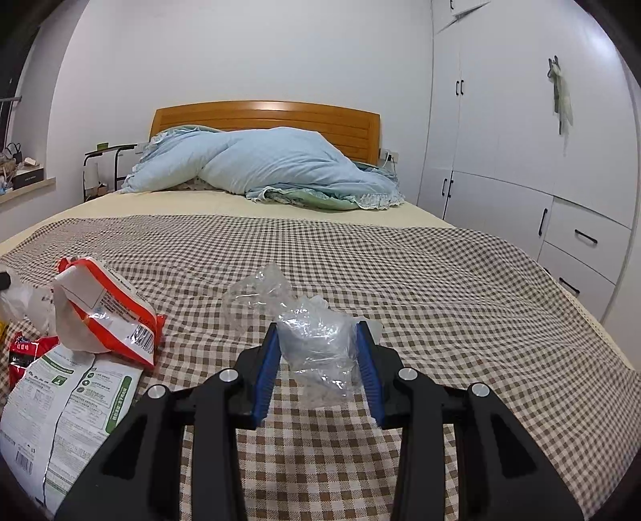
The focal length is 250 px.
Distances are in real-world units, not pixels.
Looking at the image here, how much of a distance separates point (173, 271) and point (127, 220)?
0.448 metres

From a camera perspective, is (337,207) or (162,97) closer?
(337,207)

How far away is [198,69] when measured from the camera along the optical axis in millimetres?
1292

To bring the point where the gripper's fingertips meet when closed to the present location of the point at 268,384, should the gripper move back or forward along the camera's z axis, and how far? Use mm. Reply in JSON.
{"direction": "back", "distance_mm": 48}

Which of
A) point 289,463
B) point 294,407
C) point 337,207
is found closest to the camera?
point 289,463

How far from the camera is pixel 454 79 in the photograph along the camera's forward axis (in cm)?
119.5

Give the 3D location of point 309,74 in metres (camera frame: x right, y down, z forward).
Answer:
(-0.071, -1.426, 1.440)

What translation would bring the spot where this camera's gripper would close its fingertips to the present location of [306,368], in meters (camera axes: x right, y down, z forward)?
(-0.007, 0.010, -0.024)

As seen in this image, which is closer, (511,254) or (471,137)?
(511,254)

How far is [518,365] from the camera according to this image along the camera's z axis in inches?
7.72

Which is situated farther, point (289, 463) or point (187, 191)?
point (187, 191)

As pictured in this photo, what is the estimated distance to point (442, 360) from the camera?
21.5 centimetres

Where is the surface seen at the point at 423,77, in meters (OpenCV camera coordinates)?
(0.873, -1.574, 1.480)

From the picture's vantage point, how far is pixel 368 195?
0.898 metres

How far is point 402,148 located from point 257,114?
1.143m

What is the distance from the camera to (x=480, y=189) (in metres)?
1.151

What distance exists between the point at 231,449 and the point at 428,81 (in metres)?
2.356

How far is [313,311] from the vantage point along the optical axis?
4.63 inches

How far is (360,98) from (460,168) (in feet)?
2.986

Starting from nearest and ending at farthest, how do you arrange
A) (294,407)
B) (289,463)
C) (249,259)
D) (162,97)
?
(289,463) → (294,407) → (249,259) → (162,97)

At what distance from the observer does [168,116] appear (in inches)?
53.79

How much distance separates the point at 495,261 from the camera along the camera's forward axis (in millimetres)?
426

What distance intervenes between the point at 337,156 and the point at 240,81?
1141mm

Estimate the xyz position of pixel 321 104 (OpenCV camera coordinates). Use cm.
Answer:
(1.6, -115.9, 150.8)

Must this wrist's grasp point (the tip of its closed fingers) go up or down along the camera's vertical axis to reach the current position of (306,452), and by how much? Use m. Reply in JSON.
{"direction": "down", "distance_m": 0.085}

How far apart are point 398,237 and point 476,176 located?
3.461 ft

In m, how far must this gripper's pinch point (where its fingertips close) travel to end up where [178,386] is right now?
0.131
